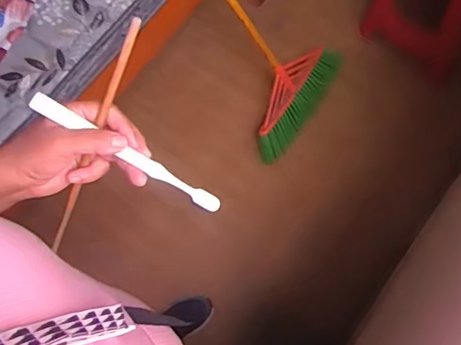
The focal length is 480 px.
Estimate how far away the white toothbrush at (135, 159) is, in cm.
43.6
